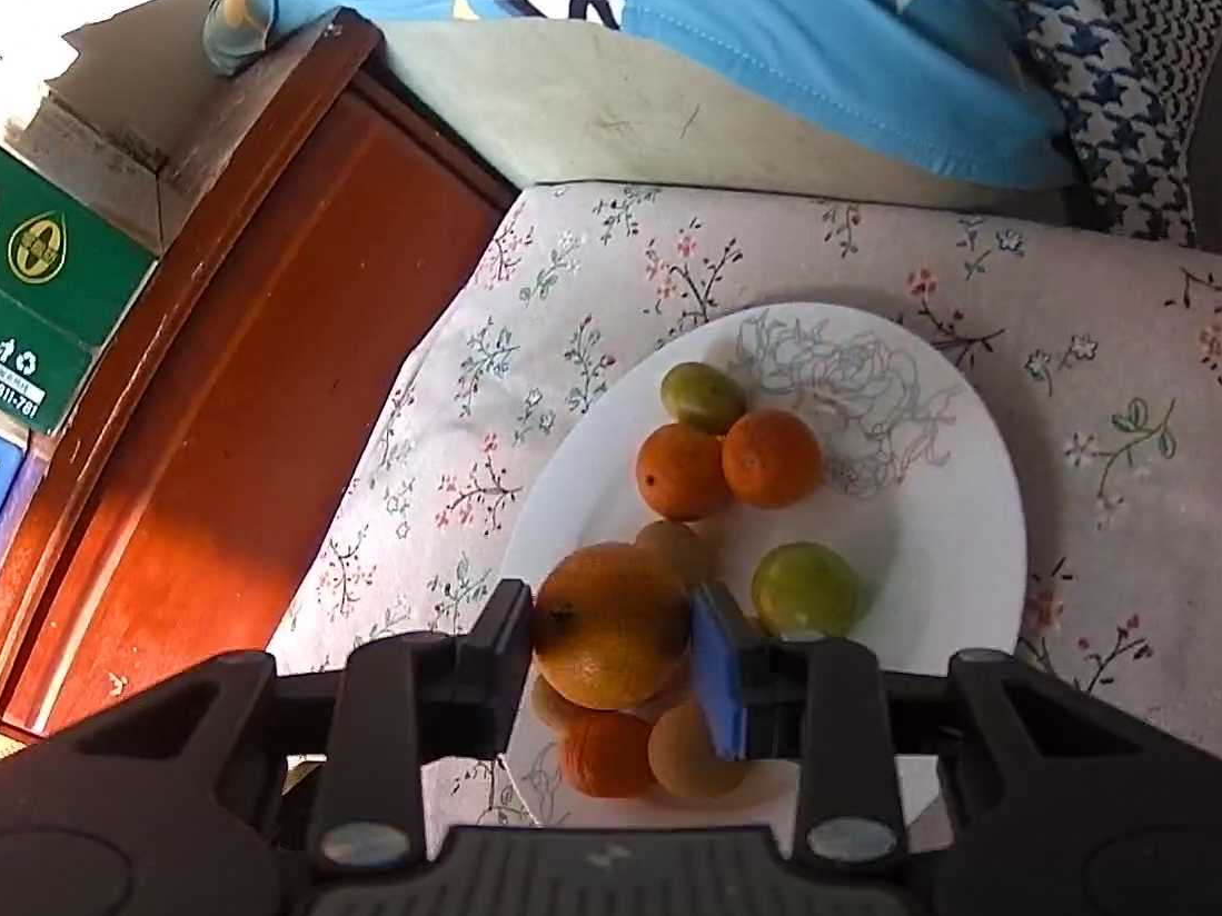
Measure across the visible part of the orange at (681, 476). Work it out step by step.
True size ~ 3.3 cm
Opposite edges: (674, 422), (687, 520)
Size in pixels = sqrt((687 - 674)**2 + (520 - 422)**2) = 99 px
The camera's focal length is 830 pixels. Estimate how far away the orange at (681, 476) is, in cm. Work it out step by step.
Distance from the camera = focal length * true size / size in pixels = 830 * 3.3 / 99 = 27.7 cm
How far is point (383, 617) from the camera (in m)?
0.40
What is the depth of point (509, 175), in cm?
49.5
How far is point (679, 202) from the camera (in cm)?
36.8
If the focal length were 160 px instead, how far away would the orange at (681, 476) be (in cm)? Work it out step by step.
Distance from the camera = focal length * true size / size in pixels = 160 * 3.3 / 99 = 5.3 cm
